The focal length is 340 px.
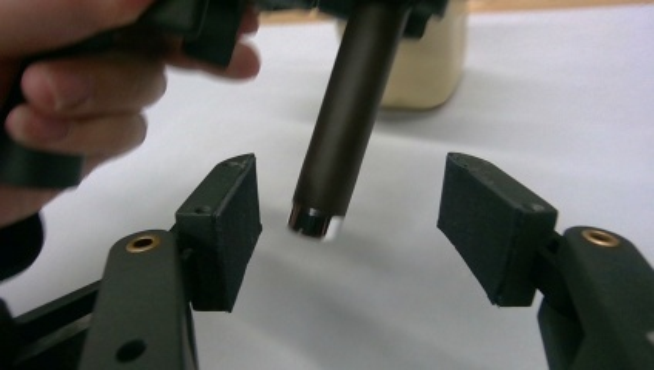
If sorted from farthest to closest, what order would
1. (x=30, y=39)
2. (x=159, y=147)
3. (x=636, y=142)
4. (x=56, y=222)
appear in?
1. (x=159, y=147)
2. (x=56, y=222)
3. (x=636, y=142)
4. (x=30, y=39)

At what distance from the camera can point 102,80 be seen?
0.338ft

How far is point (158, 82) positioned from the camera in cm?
12.4

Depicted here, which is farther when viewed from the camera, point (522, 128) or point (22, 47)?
point (522, 128)

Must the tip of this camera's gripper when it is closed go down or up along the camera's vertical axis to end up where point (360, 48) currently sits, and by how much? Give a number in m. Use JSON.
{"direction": "up", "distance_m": 0.053}

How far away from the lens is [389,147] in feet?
0.801

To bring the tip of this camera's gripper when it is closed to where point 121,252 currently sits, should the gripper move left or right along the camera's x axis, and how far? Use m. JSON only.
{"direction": "left", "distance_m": 0.050}

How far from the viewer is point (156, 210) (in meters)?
0.260

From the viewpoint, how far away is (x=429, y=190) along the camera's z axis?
20.8 centimetres

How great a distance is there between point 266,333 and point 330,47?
1.087 ft

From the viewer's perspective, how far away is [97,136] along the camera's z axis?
0.110 meters

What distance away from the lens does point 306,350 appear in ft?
0.519

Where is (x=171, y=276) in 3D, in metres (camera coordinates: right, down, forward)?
(-0.028, 0.017, 0.060)

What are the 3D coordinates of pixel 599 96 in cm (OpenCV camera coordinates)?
(18.6, -6.0, 22.7)

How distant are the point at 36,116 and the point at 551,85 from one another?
0.981 feet

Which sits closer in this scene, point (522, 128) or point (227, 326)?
point (227, 326)

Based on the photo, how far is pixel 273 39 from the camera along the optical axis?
1.520 ft

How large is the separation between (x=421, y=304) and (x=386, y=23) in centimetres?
12.4

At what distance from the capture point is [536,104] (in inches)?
9.38

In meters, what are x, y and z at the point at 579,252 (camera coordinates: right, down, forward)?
(0.048, 0.013, 0.063)

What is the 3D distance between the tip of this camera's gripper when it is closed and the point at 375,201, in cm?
10.2

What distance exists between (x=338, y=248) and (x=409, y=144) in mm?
97

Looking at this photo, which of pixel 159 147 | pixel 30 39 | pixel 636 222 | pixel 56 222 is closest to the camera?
pixel 30 39

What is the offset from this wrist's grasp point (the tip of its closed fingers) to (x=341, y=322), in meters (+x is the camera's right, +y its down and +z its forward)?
(-0.001, 0.061, 0.051)

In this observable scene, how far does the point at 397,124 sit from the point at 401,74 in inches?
1.50

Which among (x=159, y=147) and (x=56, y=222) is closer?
(x=56, y=222)
